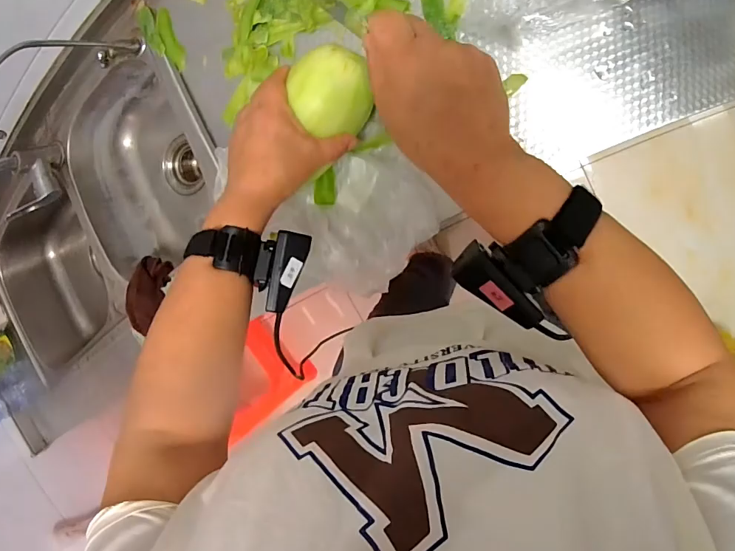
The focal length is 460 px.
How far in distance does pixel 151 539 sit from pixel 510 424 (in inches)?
8.18

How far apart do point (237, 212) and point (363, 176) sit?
0.549ft

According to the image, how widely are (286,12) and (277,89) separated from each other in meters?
0.156

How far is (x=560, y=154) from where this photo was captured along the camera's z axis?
1.072 m

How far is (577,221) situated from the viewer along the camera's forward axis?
0.251m

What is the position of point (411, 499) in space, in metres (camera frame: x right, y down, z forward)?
(0.019, 0.101, 0.187)

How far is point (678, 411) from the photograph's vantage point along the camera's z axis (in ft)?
0.688

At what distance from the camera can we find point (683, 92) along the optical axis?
1.079 meters

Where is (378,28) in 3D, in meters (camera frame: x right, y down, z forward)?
(0.004, -0.152, 0.247)

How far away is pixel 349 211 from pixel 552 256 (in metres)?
0.267

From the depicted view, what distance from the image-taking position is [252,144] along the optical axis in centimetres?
37.2

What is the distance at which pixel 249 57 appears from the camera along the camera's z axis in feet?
1.606

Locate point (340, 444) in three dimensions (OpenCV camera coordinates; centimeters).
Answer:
(-1.6, 9.3, 23.8)

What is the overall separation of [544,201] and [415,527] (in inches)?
7.71

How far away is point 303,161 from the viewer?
1.281 ft

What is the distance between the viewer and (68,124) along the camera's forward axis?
0.605 meters

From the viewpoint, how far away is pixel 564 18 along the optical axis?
0.342 m

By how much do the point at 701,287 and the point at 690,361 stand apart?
1.061m
